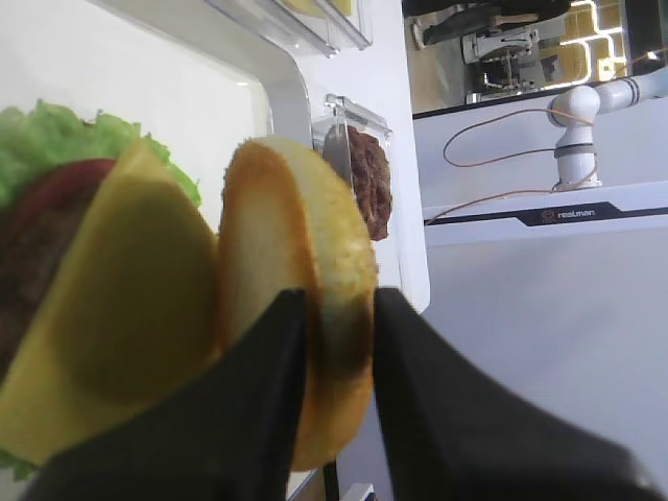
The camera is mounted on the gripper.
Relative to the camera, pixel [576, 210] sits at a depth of 1113 mm.
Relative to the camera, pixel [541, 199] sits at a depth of 1147 mm.
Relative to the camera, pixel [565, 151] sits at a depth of 1176 mm.
